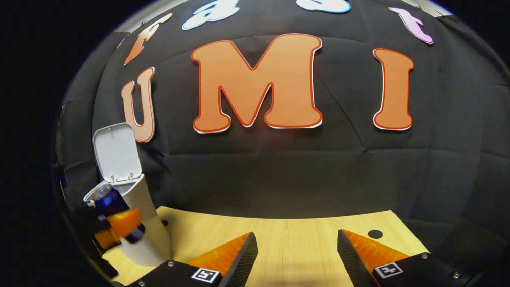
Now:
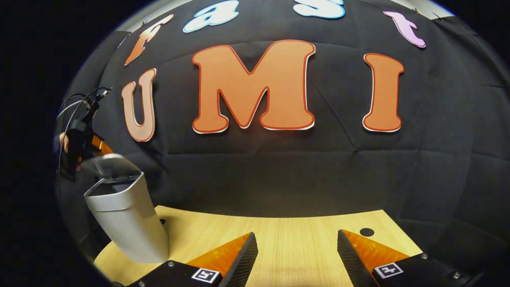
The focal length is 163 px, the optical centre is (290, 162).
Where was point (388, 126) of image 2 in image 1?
[399, 124]
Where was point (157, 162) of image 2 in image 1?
[159, 163]
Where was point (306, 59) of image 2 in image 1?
[313, 53]
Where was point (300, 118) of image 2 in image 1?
[307, 116]
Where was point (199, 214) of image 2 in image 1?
[203, 215]
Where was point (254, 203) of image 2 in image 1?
[259, 204]
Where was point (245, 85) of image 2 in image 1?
[247, 81]
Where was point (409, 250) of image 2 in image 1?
[414, 251]
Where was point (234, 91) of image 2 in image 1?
[236, 88]
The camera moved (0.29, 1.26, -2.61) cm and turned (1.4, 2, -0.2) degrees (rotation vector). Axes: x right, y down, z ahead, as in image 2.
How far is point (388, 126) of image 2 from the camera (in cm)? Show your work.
Same point in image 1: (399, 124)
Lens distortion: too large to triangulate
Depth ≈ 47.9 cm
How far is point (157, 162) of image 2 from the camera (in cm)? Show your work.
Same point in image 1: (159, 163)
Lens distortion: too large to triangulate
Depth ≈ 48.4 cm
